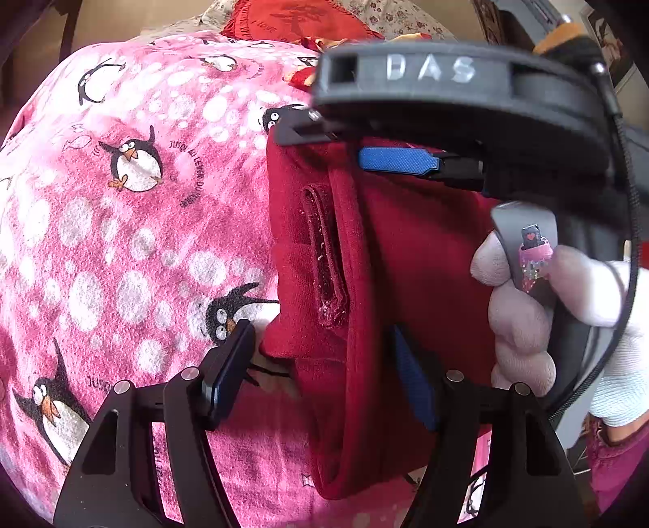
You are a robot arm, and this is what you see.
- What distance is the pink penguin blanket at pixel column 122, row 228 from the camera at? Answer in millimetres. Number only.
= 87
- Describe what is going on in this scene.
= A black gripper device, with a white-gloved hand at the right, is positioned over a folded dark red cloth item. The cloth lies on a pink blanket decorated with penguins and pale spots. A red cushion and some patterned fabric can be seen at the far end.
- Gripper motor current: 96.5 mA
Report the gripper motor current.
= 96.5 mA
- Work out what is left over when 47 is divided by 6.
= The remainder is 5, since 6 times 7 is 42.
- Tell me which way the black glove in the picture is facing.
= The glove in view is white rather than black, with the fingers pointing toward the left.
